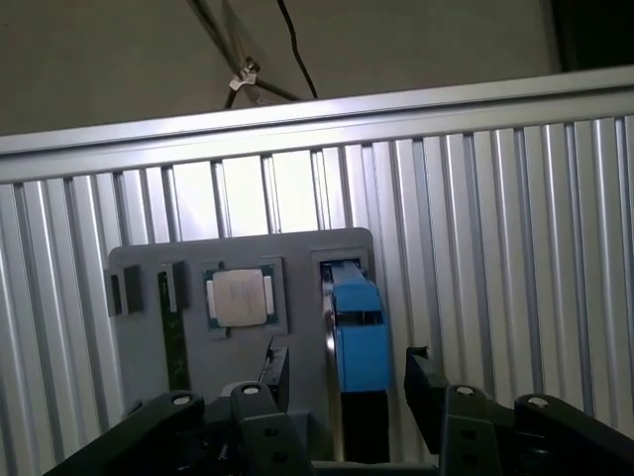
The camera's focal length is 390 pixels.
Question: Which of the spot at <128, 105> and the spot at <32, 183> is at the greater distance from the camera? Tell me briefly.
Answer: The spot at <128, 105> is the more distant one.

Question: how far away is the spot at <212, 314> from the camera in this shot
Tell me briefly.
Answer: Estimated at 289 mm.

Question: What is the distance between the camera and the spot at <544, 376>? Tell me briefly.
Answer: Close to 311 mm.

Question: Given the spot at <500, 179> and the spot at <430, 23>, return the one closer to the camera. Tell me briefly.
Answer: The spot at <500, 179> is closest.

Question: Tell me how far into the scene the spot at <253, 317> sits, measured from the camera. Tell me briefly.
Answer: About 288 mm.

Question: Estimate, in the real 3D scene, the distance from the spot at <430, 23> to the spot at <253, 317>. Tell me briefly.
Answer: Around 1077 mm, point to point.

